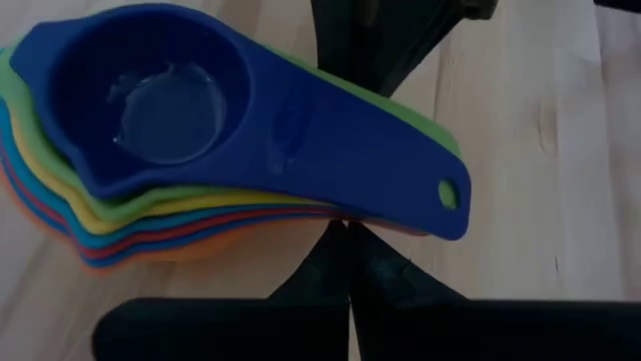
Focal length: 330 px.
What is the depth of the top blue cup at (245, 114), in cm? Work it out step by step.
Actual span ≈ 10.7 cm
Endpoints: (30, 89), (424, 135)
Span in the image = √((424 - 30)² + (135 - 89)²) = 397 px
Distance from the camera = focal length × actual span / span in the image = 330 × 10.7 / 397 = 8.9 cm
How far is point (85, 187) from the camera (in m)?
0.07
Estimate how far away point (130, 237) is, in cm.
8.3
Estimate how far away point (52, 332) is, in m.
0.12
